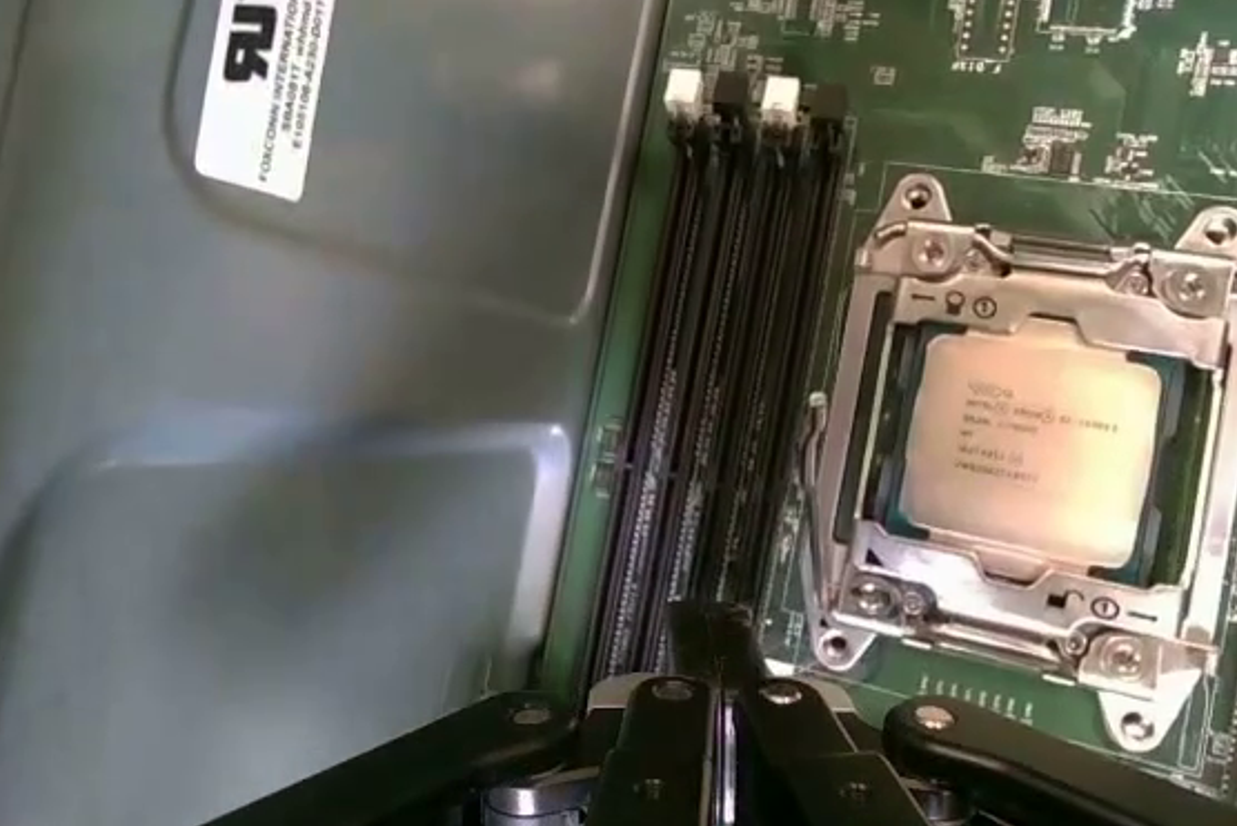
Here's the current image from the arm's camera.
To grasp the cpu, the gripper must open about 1.7 inches.
